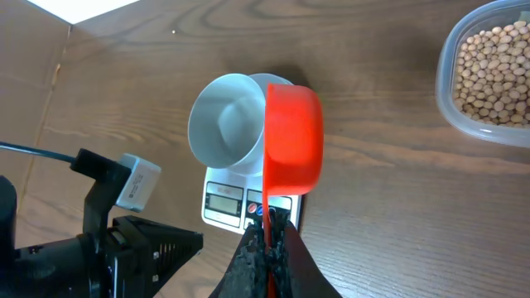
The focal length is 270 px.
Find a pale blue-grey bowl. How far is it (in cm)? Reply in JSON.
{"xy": [225, 123], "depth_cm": 38.0}
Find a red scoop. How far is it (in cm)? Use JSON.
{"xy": [291, 136], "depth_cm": 9.4}
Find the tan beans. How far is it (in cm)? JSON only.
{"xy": [497, 69], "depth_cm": 22.1}
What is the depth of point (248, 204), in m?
0.361
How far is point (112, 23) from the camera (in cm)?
70.9
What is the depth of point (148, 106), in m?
0.551
